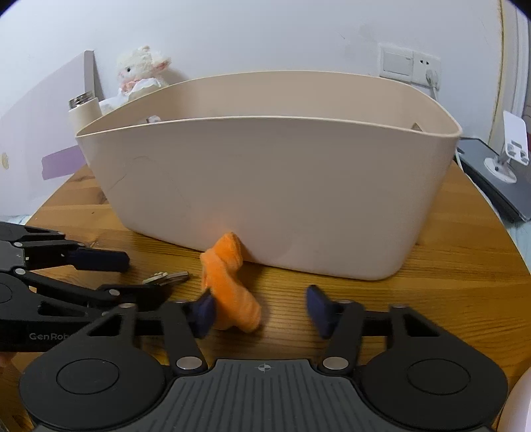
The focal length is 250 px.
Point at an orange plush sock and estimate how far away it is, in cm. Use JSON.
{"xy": [229, 285], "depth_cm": 13.3}
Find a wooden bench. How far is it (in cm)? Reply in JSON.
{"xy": [431, 266], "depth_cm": 17.4}
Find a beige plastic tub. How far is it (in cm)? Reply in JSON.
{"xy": [265, 186], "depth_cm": 12.5}
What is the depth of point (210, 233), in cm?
17.3
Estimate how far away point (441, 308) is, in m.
0.144
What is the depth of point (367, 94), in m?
0.230
